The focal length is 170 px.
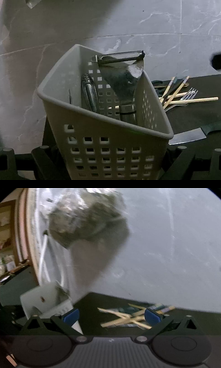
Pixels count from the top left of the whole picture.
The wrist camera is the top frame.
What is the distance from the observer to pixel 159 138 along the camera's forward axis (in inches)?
3.60

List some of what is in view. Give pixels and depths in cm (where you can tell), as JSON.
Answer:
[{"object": "steel peeler", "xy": [123, 74]}, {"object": "silver utensil handle", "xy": [90, 92]}, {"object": "fork", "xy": [189, 94], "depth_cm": 39.8}, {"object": "green-handled knife", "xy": [202, 132], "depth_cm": 28.2}, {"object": "grey perforated basket", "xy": [111, 142]}]

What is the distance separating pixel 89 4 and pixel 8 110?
1.186 ft

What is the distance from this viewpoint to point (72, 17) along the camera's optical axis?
35.9 cm

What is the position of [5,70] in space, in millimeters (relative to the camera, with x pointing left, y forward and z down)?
(271, 375, -54)

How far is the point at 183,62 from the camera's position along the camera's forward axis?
47.2 cm

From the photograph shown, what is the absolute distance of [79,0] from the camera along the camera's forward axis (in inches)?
13.56

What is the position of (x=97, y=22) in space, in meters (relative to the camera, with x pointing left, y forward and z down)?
(0.030, 0.377, -0.159)

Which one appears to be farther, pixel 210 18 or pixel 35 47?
pixel 210 18

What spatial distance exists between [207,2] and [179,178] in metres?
0.519

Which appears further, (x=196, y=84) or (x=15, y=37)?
(x=196, y=84)

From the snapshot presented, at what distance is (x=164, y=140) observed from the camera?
0.091m

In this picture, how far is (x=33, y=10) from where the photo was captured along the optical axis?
12.99 inches

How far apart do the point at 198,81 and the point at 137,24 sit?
25.3 cm

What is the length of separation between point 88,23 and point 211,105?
1.160 ft

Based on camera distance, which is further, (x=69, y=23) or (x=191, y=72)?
(x=191, y=72)

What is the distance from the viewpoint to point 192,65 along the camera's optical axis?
19.07 inches

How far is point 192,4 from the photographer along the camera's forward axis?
0.394 meters
